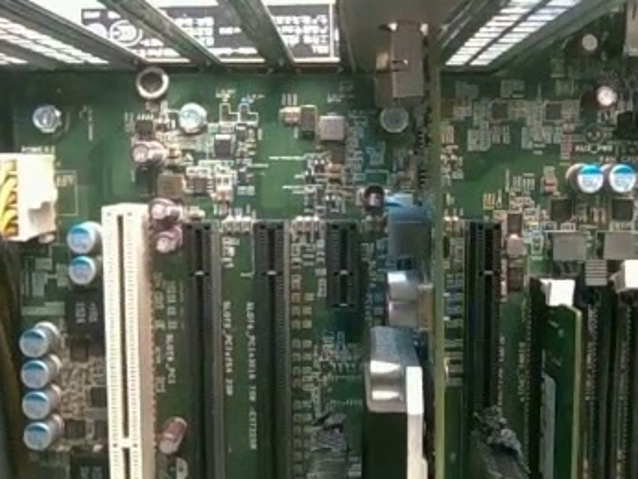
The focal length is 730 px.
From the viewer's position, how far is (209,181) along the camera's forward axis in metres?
0.213

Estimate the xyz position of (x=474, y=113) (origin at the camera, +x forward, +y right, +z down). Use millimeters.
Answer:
(208, 45, -37)

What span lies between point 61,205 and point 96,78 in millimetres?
38

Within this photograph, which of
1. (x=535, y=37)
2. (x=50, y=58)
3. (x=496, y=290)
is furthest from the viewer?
(x=496, y=290)

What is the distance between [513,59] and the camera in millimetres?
187

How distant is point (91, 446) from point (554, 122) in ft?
0.546

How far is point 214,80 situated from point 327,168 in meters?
0.041

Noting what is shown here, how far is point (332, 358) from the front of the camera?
0.711 ft

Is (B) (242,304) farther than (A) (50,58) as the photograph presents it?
Yes

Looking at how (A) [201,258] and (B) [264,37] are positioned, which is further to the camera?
(A) [201,258]

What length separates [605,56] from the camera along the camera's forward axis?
0.659ft

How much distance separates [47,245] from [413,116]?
112 mm

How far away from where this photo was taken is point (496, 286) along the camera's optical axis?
0.682 ft

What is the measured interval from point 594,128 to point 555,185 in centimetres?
2.0

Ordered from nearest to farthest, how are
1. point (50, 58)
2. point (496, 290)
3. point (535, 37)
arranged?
1. point (535, 37)
2. point (50, 58)
3. point (496, 290)

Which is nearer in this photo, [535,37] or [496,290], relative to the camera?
[535,37]

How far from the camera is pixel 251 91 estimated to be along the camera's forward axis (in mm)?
210

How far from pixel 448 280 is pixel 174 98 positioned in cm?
9.6

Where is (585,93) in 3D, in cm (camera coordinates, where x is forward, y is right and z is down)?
(20.5, 7.8, -4.3)

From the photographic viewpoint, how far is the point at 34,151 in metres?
0.214

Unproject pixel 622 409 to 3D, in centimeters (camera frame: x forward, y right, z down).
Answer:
(21.1, 9.1, 5.1)

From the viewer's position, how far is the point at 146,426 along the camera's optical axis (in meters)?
0.212

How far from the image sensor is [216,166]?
213mm
